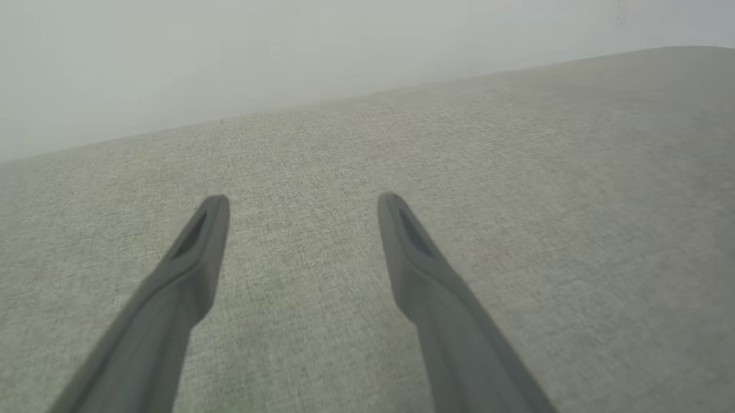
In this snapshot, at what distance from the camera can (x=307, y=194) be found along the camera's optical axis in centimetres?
20.3

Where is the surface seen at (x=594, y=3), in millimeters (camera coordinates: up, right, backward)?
(328, 365, -615)

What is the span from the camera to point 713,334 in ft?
0.47

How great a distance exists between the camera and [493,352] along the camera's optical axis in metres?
0.07

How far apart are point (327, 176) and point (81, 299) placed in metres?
0.13

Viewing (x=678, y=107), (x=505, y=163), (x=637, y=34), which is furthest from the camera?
(x=637, y=34)

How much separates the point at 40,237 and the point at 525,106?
0.33 meters

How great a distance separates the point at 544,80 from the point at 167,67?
16.39 inches

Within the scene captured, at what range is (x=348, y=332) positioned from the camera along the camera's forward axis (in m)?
0.14

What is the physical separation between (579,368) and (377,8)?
47.7 cm

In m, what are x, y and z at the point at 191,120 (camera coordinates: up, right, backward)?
(0.116, -0.237, -0.475)

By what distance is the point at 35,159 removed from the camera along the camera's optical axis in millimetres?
251

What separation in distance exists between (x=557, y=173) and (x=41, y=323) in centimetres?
25.9

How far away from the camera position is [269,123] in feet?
0.94

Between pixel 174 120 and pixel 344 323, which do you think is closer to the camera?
pixel 344 323

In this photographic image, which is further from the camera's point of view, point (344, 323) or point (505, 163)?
point (505, 163)

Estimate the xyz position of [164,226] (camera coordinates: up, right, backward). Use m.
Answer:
(-0.010, -0.102, -0.180)

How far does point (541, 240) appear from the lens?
0.18 metres

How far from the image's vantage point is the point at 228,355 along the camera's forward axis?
0.13 m

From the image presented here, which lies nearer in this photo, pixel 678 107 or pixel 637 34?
pixel 678 107

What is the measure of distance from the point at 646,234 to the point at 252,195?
0.624ft

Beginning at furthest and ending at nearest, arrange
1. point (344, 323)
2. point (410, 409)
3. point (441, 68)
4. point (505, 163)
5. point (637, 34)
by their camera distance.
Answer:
point (637, 34)
point (441, 68)
point (505, 163)
point (344, 323)
point (410, 409)

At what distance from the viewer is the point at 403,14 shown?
0.50 m
